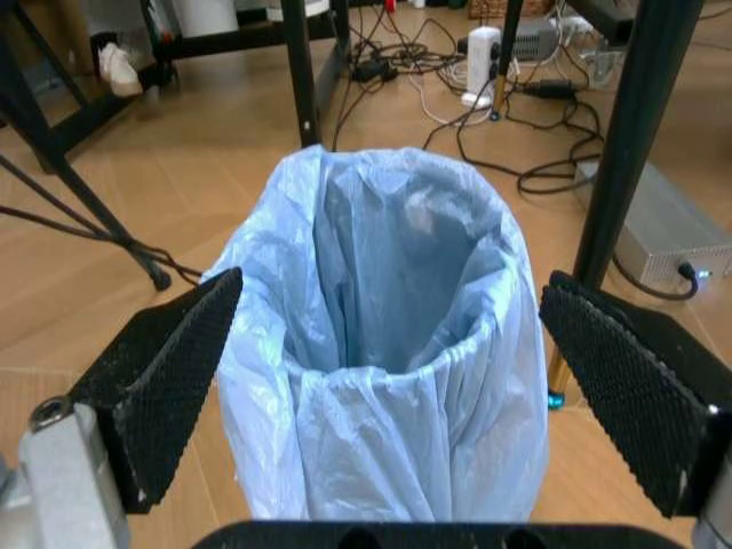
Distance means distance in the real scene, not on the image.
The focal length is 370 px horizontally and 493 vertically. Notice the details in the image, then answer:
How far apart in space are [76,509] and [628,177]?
1.392ft

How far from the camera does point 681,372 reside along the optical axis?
0.07 meters

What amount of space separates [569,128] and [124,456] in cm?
111.6

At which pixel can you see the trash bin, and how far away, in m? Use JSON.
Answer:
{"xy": [389, 342], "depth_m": 0.415}

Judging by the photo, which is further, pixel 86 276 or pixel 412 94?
pixel 412 94

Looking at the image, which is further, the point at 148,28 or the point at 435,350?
the point at 148,28

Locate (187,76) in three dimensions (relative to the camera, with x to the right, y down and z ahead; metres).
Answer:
(-0.862, -0.734, 1.788)

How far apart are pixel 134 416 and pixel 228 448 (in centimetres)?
46.3

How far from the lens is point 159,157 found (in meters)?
1.17

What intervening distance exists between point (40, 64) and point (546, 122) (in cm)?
241.0

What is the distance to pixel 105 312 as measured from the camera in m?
0.70

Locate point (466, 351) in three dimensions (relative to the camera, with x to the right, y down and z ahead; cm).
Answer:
(6.3, 3.4, 22.7)

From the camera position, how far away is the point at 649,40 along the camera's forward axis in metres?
0.30

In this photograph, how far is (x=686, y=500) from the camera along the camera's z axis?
2.91 inches

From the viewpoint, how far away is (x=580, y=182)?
734 millimetres

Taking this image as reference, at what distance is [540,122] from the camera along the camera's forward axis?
1.01 metres

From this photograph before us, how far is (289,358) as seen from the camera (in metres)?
0.24

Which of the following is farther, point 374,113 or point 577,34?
point 577,34
